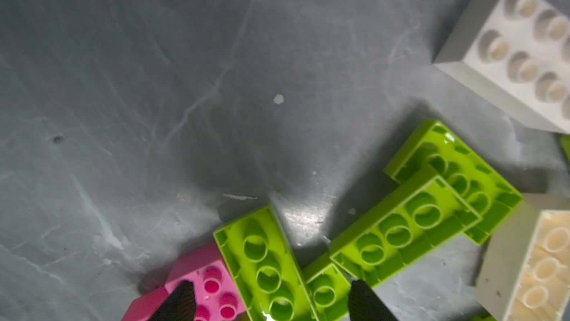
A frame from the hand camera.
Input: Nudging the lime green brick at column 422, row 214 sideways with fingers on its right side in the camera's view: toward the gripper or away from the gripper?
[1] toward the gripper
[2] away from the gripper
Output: [1] toward the gripper
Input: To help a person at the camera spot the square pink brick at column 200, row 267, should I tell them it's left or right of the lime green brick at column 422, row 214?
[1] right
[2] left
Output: [2] left
